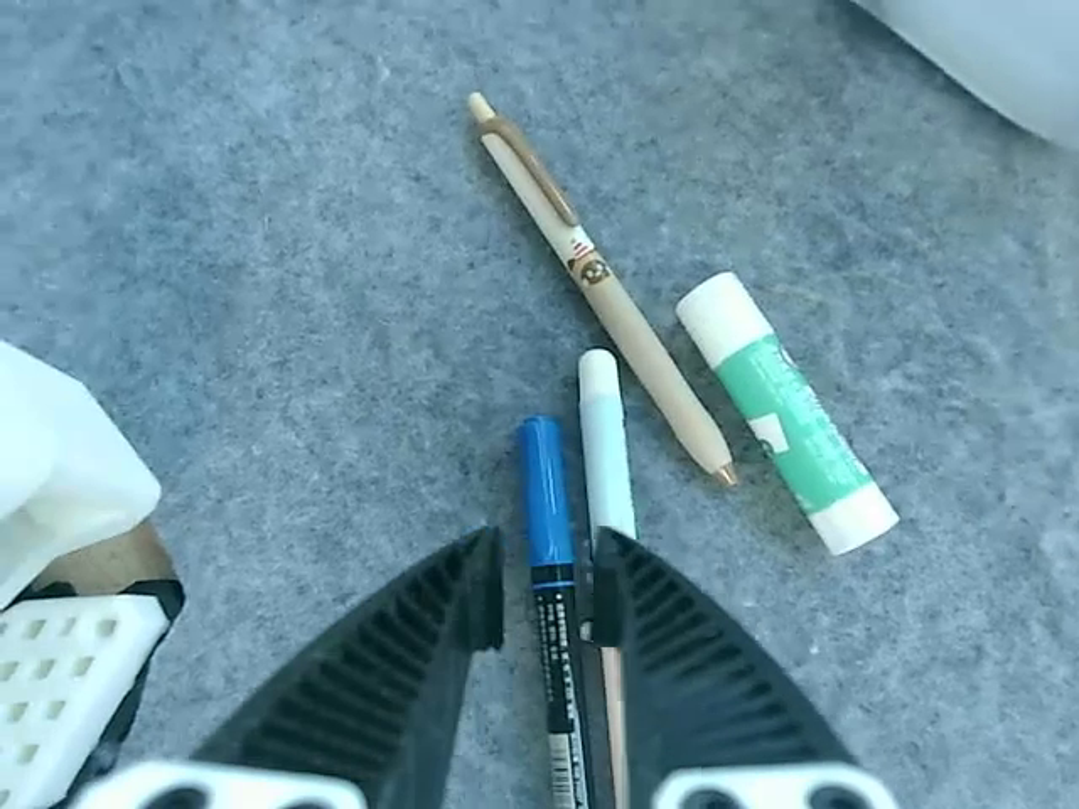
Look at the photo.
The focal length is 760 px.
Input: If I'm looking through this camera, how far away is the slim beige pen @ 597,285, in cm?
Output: 22 cm
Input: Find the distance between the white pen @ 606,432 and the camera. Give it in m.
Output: 0.21 m
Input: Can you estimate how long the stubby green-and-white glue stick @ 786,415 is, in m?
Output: 0.08 m
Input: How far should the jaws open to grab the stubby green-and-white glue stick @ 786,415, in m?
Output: 0.02 m
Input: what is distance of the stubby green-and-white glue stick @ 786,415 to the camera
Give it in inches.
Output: 8 in
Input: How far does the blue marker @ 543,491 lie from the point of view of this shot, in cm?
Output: 20 cm
